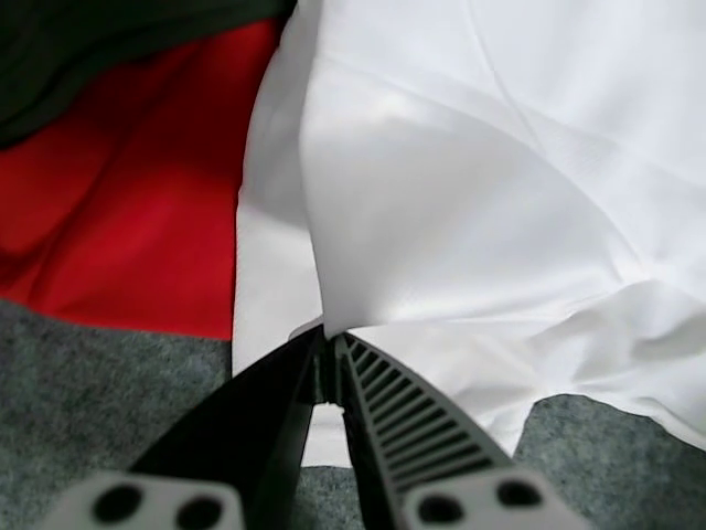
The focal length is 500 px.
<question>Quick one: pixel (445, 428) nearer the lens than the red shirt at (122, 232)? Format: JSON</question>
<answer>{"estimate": true}</answer>
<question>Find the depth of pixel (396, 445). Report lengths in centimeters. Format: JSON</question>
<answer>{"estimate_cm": 8.8}</answer>
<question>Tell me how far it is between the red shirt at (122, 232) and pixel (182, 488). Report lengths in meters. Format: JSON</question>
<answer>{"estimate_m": 0.111}</answer>
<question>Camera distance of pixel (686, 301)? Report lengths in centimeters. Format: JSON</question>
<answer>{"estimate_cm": 17.8}</answer>
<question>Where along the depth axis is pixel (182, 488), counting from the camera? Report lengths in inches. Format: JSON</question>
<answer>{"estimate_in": 2.9}</answer>
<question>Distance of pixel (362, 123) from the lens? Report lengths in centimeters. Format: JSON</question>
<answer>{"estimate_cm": 16.0}</answer>
